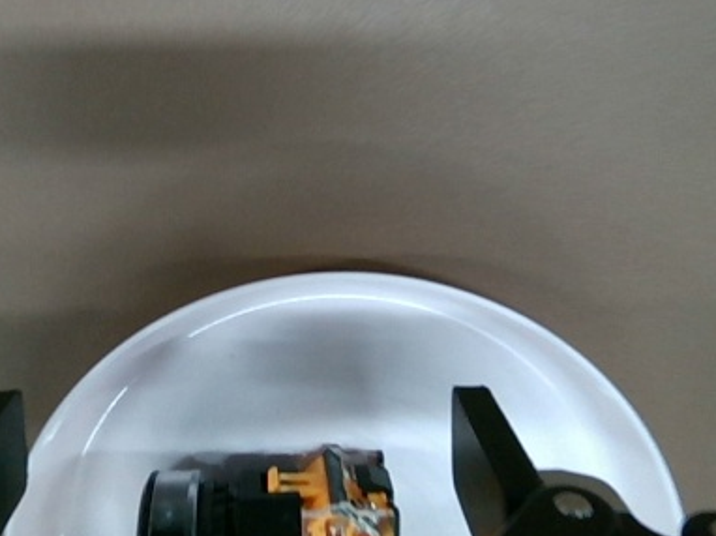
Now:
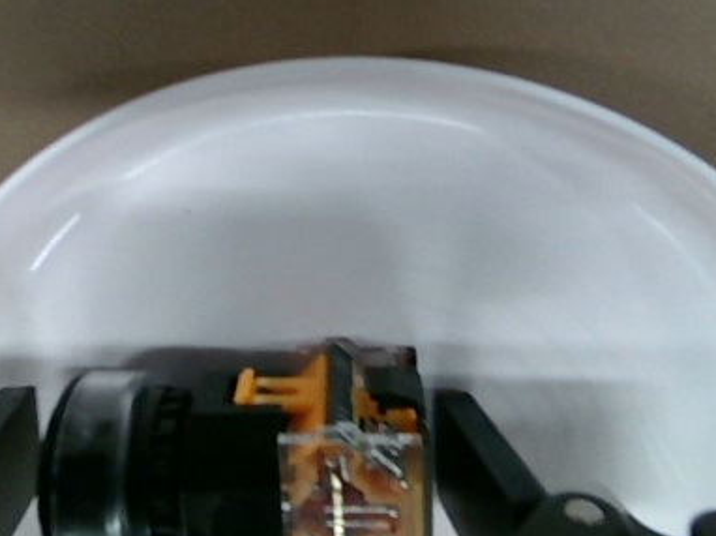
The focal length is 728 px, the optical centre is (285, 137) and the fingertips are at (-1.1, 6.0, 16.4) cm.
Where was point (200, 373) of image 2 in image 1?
[239, 471]
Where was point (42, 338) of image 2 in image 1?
[118, 444]
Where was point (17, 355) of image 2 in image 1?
[101, 458]
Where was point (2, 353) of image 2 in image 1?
[88, 455]
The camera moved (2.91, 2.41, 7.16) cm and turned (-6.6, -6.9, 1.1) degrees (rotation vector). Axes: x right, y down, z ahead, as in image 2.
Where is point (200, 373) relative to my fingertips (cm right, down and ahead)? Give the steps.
In image 1: (239, 471)
Lens distortion: small
Corrected for the turn = (239, 471) rotated by (6.6, 6.9, -1.1) degrees = (332, 374)
Shift in x = 332 - 200 = 132 px
Pixels from centre = 332 - 285 = 47 px
Depth = (focal length * move right - pixels from centre * move ahead) / shift = (728 * 2.91 - 47 * 7.16) / 132 = (2118.48 - 336.52) / 132 = 1781.96 / 132 = 13.5 cm
Right of the camera = (x - centre x) * depth / focal length = (200 - 285) * 13.5 / 728 = -1.6 cm
Down from the camera = (y - centre y) * depth / focal length = (373 - 137) * 13.5 / 728 = 4.4 cm
From the fingertips = (right, down, depth) - fingertips = (-1.6, 4.4, 13.5) - (-1.1, 6.0, 16.4) = (-0.5, -1.6, -2.9) cm
Between the fingers? no
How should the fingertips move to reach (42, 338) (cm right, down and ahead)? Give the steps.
In image 1: (118, 444)
Lens distortion: small
Corrected for the turn = (118, 444) rotated by (6.6, 6.9, -1.1) degrees = (218, 347)
Shift in x = 218 - 42 = 176 px
Pixels from centre = 218 - 285 = -67 px
Depth = (focal length * move right - pixels from centre * move ahead) / shift = (728 * 2.91 - (-67) * 7.16) / 176 = (2118.48 - (-479.72)) / 176 = 2598.2 / 176 = 14.8 cm
Right of the camera = (x - centre x) * depth / focal length = (42 - 285) * 14.8 / 728 = -4.9 cm
Down from the camera = (y - centre y) * depth / focal length = (338 - 137) * 14.8 / 728 = 4.1 cm
From the fingertips = (right, down, depth) - fingertips = (-4.9, 4.1, 14.8) - (-1.1, 6.0, 16.4) = (-3.8, -1.9, -1.6) cm
Between the fingers? no
